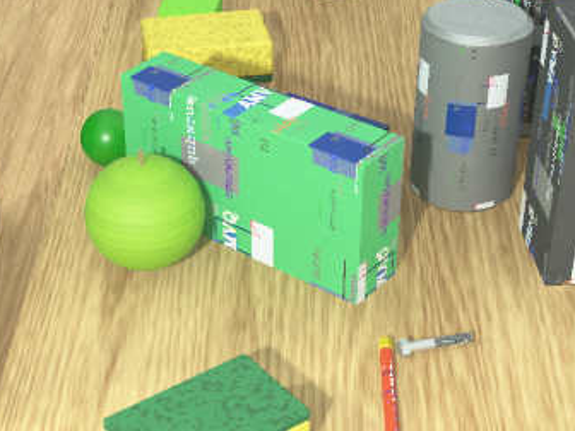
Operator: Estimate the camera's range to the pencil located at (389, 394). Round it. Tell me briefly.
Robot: 68 cm from the camera.
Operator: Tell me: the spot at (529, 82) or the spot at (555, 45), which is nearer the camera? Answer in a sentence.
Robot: The closer one is the spot at (555, 45).
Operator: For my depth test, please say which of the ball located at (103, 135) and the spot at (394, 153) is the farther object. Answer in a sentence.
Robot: I think the ball located at (103, 135).
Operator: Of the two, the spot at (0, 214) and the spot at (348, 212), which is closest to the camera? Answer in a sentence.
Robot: I'd say the spot at (348, 212).
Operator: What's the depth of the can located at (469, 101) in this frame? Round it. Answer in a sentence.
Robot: The depth is 79 cm.
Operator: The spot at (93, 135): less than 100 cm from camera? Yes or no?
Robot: yes
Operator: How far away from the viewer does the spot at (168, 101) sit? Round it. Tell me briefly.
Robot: Estimated at 78 cm.
